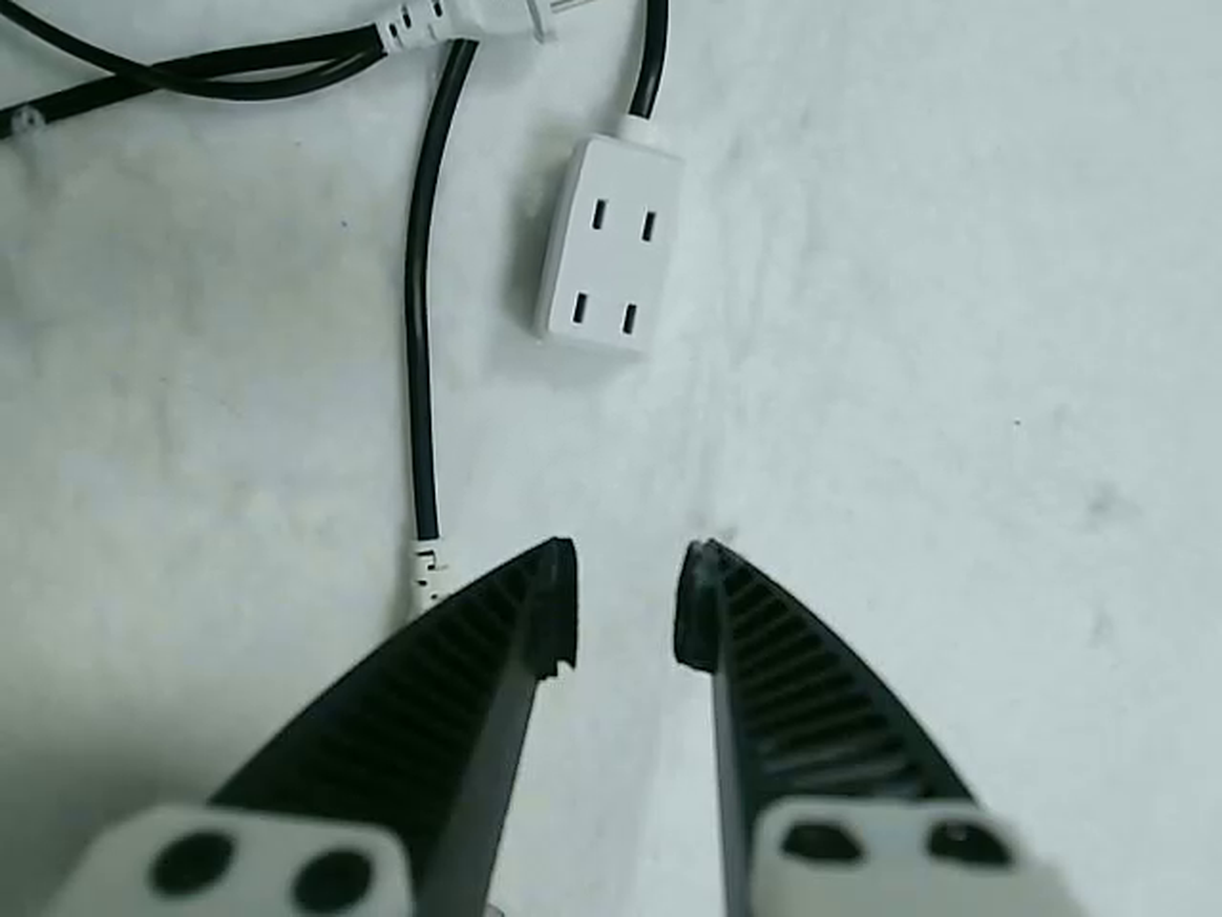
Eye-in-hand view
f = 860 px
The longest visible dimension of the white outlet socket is 5 cm.
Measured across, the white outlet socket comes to 3 cm.
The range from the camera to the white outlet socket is 20 cm.
